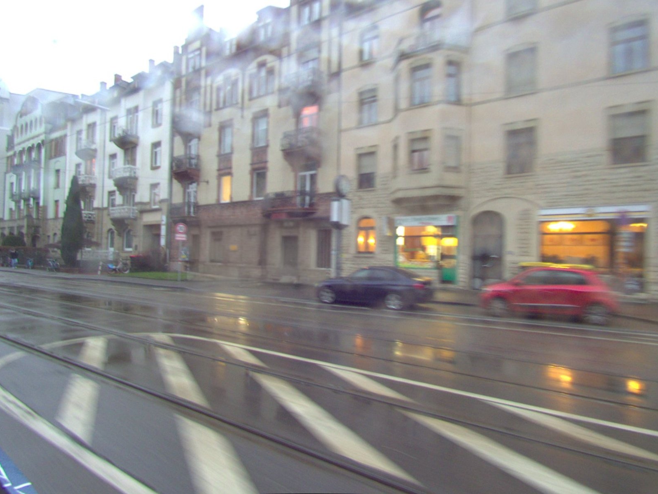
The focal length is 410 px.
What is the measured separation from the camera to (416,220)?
67.4ft

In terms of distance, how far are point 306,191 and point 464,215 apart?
9.79m

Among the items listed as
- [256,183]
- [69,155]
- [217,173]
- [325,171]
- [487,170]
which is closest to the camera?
[487,170]

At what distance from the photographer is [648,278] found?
15.9 metres

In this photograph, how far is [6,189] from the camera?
55897 mm

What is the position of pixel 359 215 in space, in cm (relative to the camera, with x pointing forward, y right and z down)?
(2269, 166, -168)

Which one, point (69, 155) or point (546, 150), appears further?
point (69, 155)

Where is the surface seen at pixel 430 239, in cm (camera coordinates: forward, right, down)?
(2399, 588, -40)

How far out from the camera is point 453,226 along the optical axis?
19718mm

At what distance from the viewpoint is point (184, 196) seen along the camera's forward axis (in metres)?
32.1

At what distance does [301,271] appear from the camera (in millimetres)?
21078

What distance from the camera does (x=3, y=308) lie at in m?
10.7

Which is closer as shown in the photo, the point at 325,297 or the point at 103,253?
the point at 325,297

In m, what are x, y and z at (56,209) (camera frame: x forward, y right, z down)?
(46.46, -31.68, -4.23)

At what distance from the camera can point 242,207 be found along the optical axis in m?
28.1

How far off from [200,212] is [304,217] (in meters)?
10.2

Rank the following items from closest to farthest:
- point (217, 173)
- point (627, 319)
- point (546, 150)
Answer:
1. point (627, 319)
2. point (546, 150)
3. point (217, 173)

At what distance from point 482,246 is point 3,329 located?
17610 millimetres

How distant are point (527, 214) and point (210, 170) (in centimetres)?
2170

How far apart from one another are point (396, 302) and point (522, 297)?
383 cm

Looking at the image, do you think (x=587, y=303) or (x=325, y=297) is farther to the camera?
(x=325, y=297)

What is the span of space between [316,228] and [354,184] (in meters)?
3.57

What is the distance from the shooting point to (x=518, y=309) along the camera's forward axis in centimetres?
1244
